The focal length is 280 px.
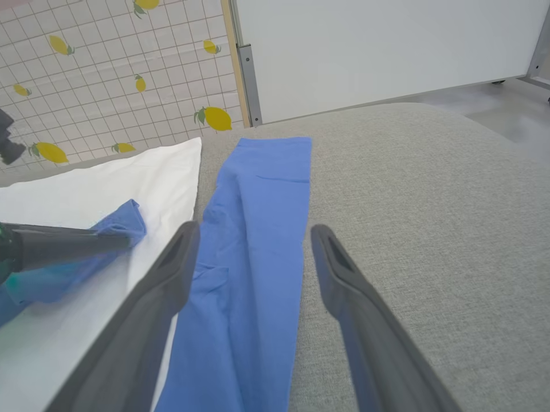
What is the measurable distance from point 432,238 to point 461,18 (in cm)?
117.6

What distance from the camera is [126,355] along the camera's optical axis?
0.06 meters

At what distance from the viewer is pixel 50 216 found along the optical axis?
0.31 meters

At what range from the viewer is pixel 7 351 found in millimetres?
187

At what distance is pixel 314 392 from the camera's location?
0.552 feet

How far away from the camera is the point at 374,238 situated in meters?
0.25

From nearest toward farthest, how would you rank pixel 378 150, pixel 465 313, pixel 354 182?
pixel 465 313 → pixel 354 182 → pixel 378 150

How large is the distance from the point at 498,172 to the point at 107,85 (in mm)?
939

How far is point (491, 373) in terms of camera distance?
0.17 meters

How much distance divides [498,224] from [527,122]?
1.18m

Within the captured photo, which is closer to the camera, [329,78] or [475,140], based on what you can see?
[475,140]

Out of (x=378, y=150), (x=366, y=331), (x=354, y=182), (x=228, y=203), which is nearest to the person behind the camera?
(x=366, y=331)

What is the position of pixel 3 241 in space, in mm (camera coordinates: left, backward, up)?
(172, -159, -22)

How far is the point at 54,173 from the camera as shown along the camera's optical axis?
0.41m

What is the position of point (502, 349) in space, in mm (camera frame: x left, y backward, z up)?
(-132, -175, -84)

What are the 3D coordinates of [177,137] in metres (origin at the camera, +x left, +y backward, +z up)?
(0.330, -0.931, 0.235)

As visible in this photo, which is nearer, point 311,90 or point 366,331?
point 366,331

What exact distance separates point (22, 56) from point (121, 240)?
0.88 meters

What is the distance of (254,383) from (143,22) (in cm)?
89.5

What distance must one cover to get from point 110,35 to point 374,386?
0.96m

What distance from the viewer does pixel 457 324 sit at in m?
0.19

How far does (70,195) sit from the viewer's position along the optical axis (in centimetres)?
34.2

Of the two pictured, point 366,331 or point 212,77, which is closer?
point 366,331
